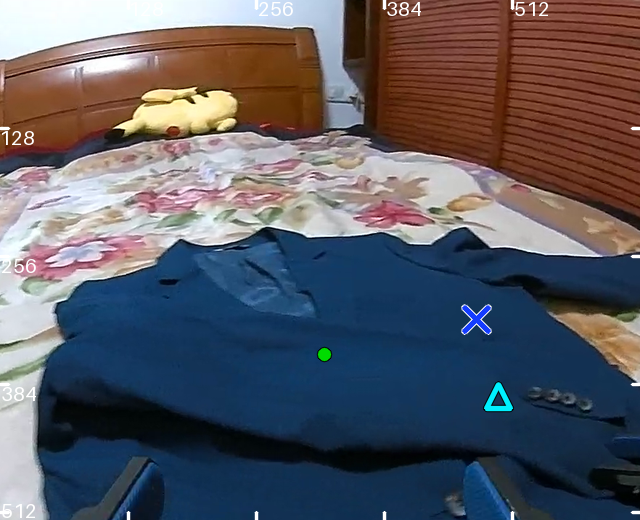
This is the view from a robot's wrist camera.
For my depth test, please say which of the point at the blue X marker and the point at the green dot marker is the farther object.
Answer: Looks like the point at the blue X marker.
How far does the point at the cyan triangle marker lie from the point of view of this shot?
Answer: It's 285 millimetres away.
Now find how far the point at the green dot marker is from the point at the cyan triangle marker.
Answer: The distance is about 133 millimetres.
